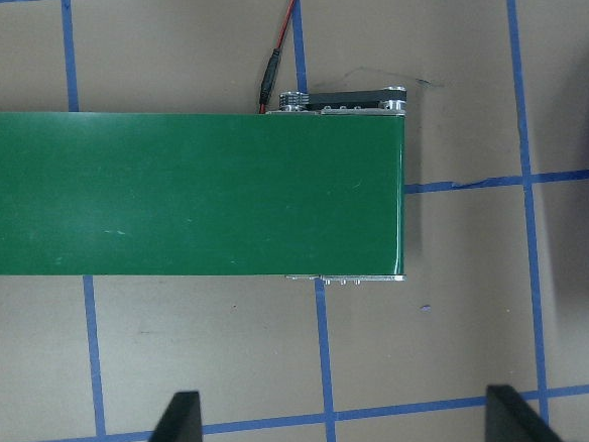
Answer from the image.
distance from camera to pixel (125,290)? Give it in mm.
504 mm.

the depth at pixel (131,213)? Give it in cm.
43.6 cm or so.

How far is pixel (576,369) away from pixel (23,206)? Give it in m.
Somewhere around 0.599 m.

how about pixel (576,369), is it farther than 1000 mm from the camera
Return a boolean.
false

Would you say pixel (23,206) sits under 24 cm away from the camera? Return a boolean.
false

